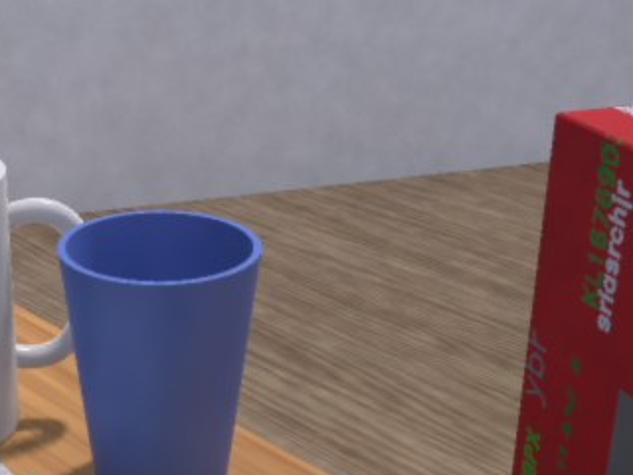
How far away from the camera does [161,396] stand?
0.475 m

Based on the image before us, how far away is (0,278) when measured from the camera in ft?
1.696

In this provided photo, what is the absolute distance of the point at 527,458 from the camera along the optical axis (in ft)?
1.312

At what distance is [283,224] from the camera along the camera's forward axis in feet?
9.765

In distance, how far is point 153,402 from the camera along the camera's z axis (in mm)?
476

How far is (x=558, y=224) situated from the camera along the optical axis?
373 millimetres

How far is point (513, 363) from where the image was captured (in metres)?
2.366

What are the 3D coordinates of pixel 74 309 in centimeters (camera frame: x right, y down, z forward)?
(-8.8, 2.6, 47.6)

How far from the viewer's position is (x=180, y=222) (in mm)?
522
